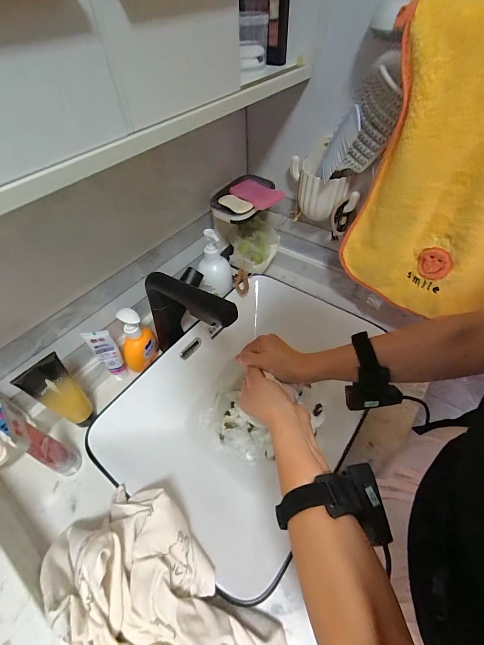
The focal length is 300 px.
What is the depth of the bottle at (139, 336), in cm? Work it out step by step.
Edges: (127, 308), (140, 373)
Physical span ≈ 11.8 cm
Apparent span = √((140 − 127)² + (373 − 308)²) = 66 px
Depth = focal length × physical span ÷ apparent span = 300 × 11.8 ÷ 66 = 53.6 cm
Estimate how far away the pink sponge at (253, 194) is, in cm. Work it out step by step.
Edges: (231, 186), (277, 204)
Physical span ≈ 9.3 cm
Apparent span = √((277 − 231)² + (204 − 186)²) = 49 px
Depth = focal length × physical span ÷ apparent span = 300 × 9.3 ÷ 49 = 56.9 cm
